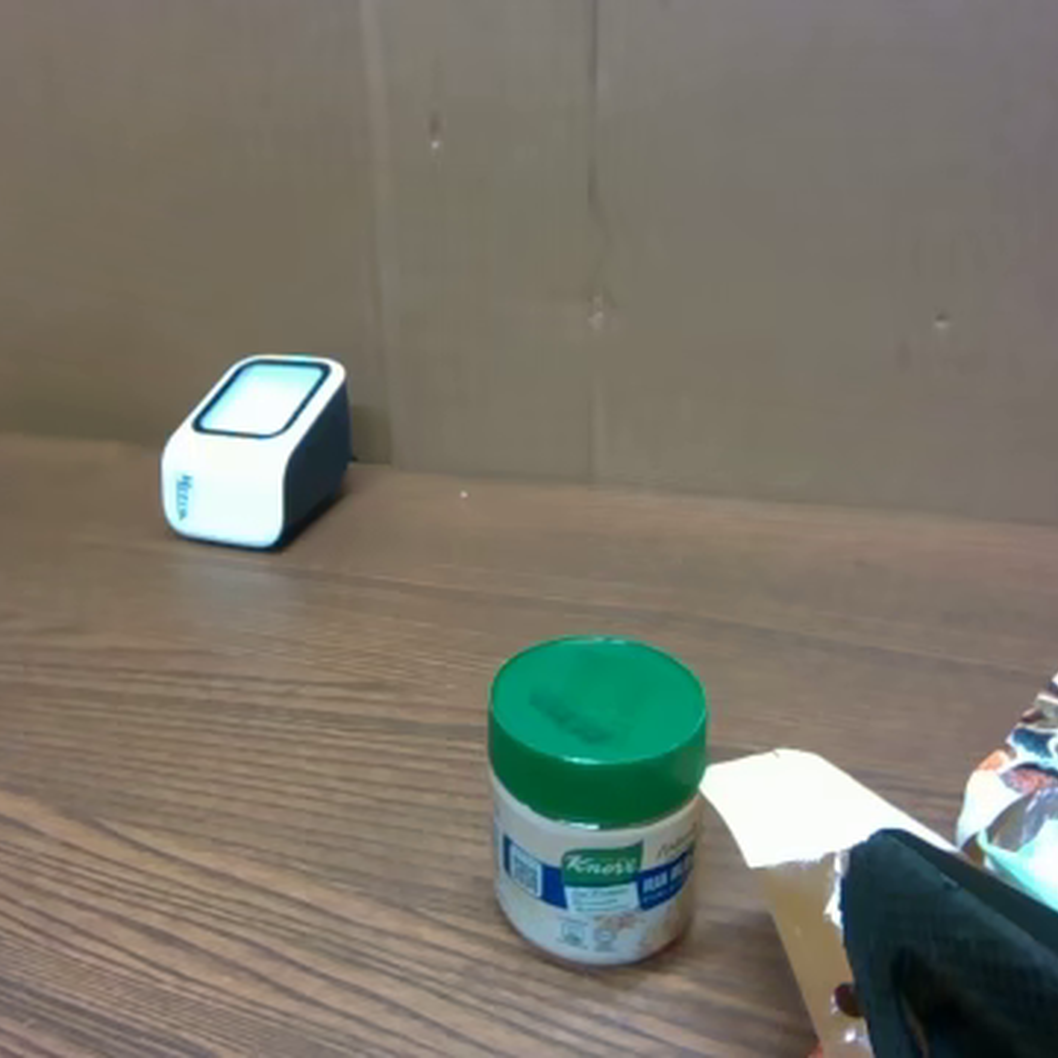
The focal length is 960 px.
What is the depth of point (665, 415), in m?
0.602
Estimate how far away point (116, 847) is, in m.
0.361
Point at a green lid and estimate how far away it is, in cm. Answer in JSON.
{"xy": [598, 703], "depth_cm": 28.6}
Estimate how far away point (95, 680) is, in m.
0.469
